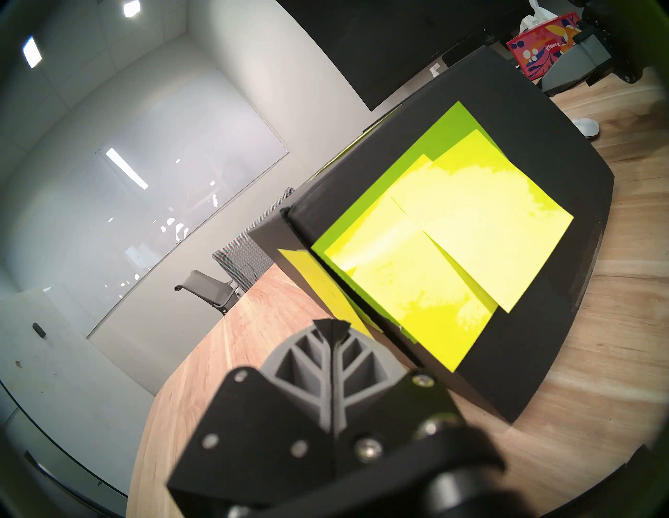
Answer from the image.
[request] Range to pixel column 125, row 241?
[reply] 83.3 inches
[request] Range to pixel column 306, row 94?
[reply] 75.9 inches
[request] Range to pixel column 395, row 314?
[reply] 4.3 inches
